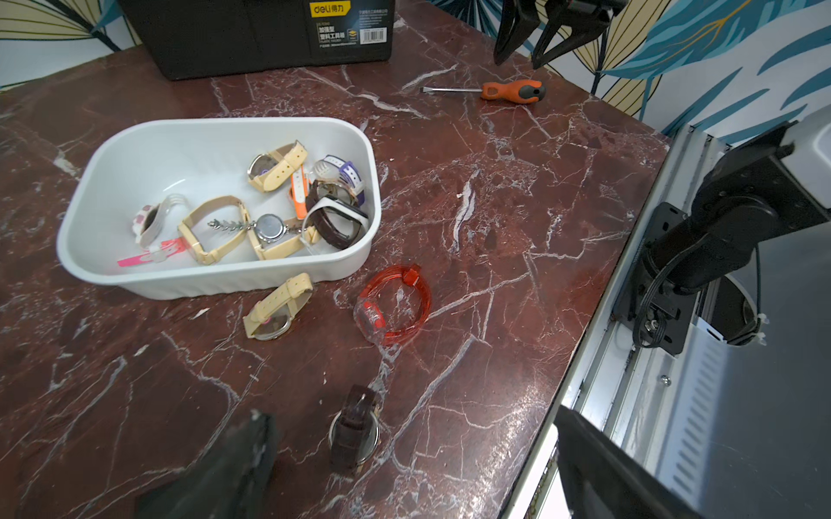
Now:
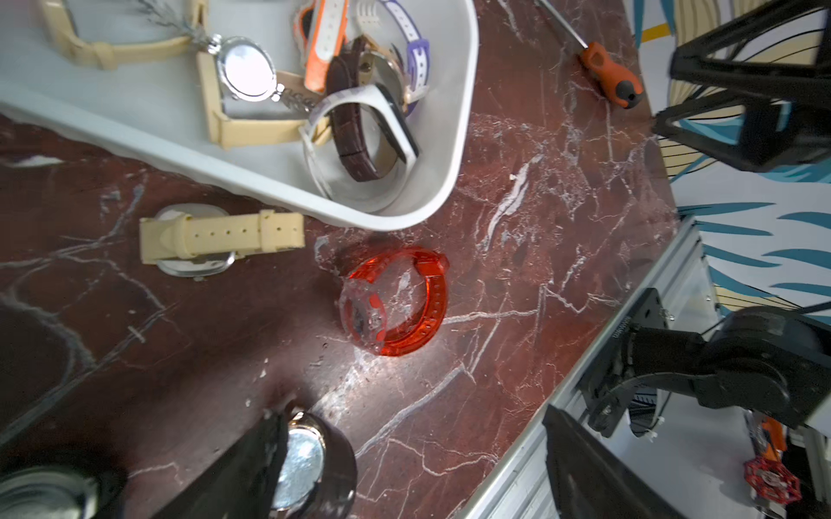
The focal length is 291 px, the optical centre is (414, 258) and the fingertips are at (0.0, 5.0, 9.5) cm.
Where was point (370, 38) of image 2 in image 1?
[322, 179]
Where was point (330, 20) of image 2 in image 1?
[297, 184]
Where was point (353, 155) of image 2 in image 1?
[330, 235]
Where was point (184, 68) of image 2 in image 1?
[246, 244]
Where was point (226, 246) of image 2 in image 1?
[276, 304]
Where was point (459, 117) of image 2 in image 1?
[373, 185]
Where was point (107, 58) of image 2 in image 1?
[216, 255]
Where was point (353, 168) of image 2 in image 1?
[334, 242]
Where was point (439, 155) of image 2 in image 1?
[372, 210]
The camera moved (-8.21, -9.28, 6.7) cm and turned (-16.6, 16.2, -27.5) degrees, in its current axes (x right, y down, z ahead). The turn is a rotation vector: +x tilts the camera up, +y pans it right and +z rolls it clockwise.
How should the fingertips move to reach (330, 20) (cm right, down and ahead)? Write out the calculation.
Match in image 1: (297, 184)
Lens distortion: small
With the camera's turn undone = (297, 184) rotated by (16.6, -16.2, 27.5) degrees = (250, -26)
Disparity in x = 250 - 330 = -80 px
Pixels from centre = 250 - 414 = -164 px
Depth = (focal length * move right - pixels from centre * move ahead) / disparity = (291 * (-8.21) - (-164) * 6.7) / (-80) = (-2389.11 - (-1098.8)) / (-80) = -1290.31 / (-80) = 16.1 cm
Right of the camera ≈ -4.7 cm
Down from the camera ≈ -12.4 cm
Offset = (right, down, depth) - fingertips = (-4.7, -12.4, 16.1) - (0.0, 5.0, 9.5) = (-4.7, -17.4, 6.6) cm
Is that point where the fingertips would close? no
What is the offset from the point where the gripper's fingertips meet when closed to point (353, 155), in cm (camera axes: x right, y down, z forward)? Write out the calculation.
Match in image 1: (330, 235)
Lens distortion: small
With the camera's turn undone = (330, 235) rotated by (16.6, -16.2, 27.5) degrees = (269, 70)
Disparity in y = 70 - 155 = -85 px
Pixels from centre = 70 - 258 = -188 px
Depth = (focal length * move down - pixels from centre * move ahead) / disparity = (291 * (-9.28) - (-188) * 6.7) / (-85) = (-2700.48 - (-1259.6)) / (-85) = -1440.88 / (-85) = 17.0 cm
Right of the camera ≈ -3.6 cm
Down from the camera ≈ -5.6 cm
Offset = (right, down, depth) - fingertips = (-3.6, -5.6, 17.0) - (0.0, 5.0, 9.5) = (-3.6, -10.6, 7.5) cm
Is that point where the fingertips would close? no
